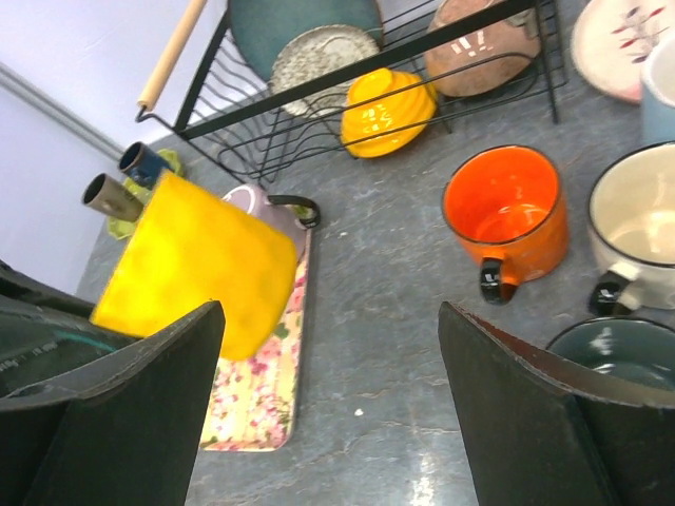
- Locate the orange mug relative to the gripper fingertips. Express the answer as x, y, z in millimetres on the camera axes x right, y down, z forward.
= (157, -61, 228)
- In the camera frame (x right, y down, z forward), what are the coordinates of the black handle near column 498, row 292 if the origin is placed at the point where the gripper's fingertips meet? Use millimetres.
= (119, 7, 147)
